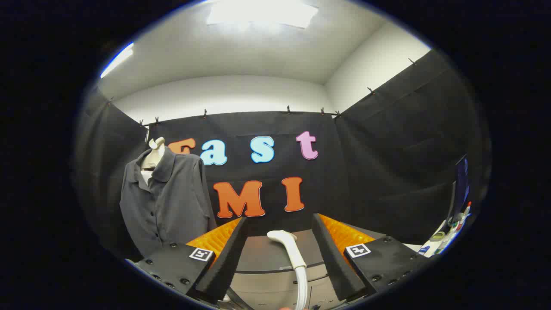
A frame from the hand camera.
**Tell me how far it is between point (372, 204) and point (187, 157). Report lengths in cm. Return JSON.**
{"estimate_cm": 138}

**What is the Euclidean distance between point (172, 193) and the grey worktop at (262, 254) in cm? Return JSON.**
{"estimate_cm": 37}

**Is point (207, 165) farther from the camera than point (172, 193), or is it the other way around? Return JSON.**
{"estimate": "point (207, 165)"}

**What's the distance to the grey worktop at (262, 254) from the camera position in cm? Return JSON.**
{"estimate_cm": 36}

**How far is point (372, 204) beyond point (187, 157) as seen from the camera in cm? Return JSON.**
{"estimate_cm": 58}

